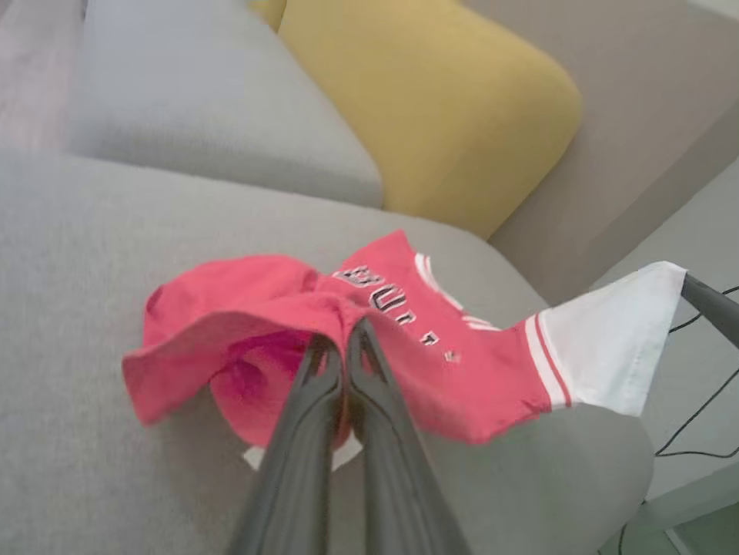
How far does the camera sit from the yellow cushion @ x=435, y=108?
=> 821 mm
Give a pixel on the garment, and its distance along the optical axis in millimeters.
=> x=466, y=362, 339 mm
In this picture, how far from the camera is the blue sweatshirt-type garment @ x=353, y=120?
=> I don't see a blue sweatshirt-type garment.
